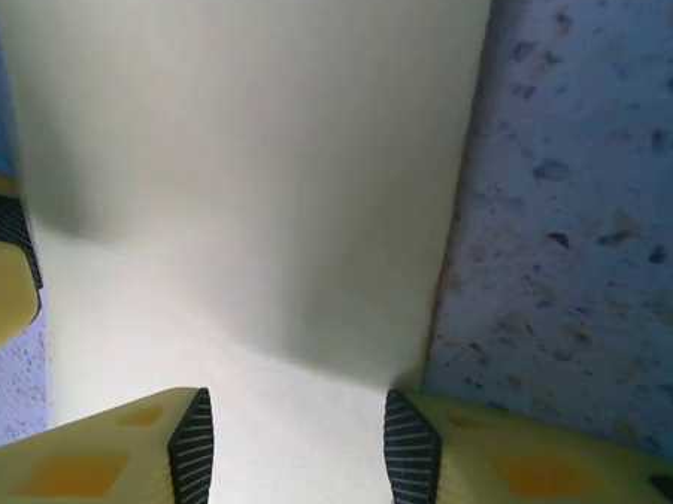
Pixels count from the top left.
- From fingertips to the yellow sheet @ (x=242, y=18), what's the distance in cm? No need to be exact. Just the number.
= 6
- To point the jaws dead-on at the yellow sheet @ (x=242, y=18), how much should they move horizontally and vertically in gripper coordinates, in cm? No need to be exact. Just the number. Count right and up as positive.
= [-1, 6]
